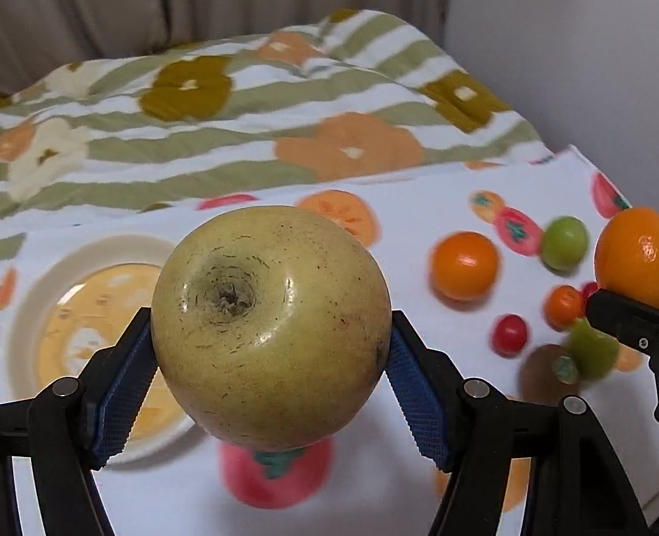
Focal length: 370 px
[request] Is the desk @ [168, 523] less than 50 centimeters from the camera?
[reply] yes
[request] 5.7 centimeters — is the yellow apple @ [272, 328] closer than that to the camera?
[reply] no
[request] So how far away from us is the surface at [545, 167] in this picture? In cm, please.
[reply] 41 centimeters
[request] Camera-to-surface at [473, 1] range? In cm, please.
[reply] 95 centimeters
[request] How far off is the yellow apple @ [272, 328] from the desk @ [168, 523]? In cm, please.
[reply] 21 centimeters
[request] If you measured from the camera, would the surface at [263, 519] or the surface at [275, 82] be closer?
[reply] the surface at [263, 519]
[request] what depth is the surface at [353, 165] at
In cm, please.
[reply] 65 centimeters
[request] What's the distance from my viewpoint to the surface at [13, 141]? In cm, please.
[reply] 66 centimeters
